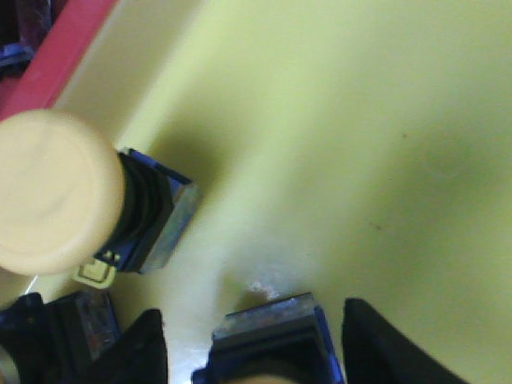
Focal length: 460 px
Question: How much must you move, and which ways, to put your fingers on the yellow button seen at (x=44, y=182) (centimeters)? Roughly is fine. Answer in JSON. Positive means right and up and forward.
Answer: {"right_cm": -5, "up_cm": 4, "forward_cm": 0}

